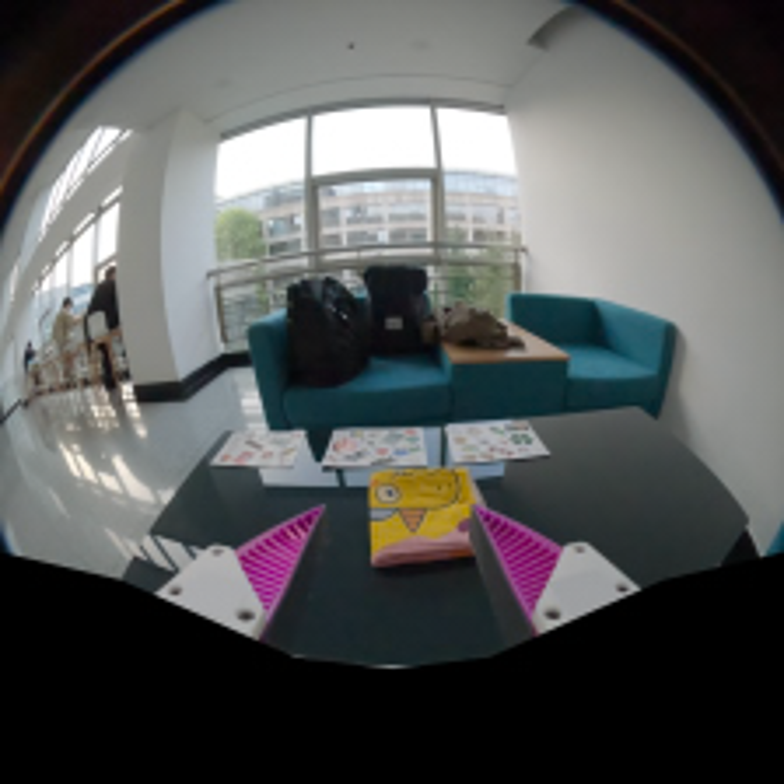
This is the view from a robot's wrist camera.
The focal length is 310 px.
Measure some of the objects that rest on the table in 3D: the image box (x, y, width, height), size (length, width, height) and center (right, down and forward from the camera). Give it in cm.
1. yellow folded cloth: [368, 469, 115, 98], [17.8, 16.7, 3.4], [5.4, 18.7, 44.0] cm

